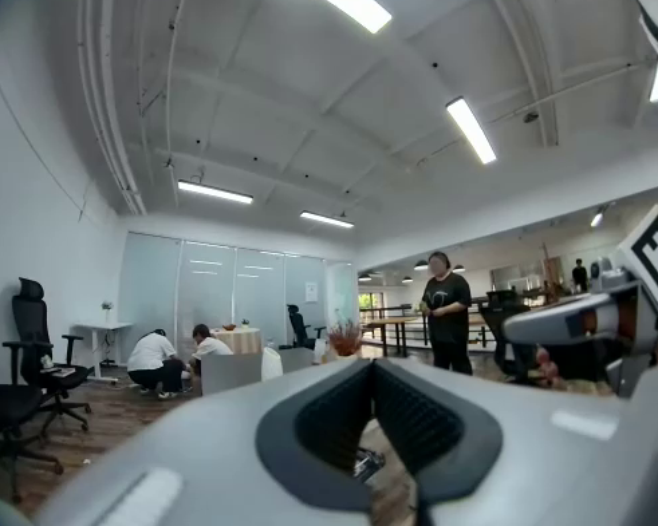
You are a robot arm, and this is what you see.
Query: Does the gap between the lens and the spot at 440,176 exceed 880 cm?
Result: nope
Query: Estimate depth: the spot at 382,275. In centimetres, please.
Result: approximately 574.8 cm
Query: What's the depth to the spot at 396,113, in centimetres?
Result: approximately 240.3 cm
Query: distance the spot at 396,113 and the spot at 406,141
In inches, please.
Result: approximately 22.3 in
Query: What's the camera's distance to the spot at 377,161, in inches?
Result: approximately 127.8 in
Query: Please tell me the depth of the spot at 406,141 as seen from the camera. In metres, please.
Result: approximately 2.836 m
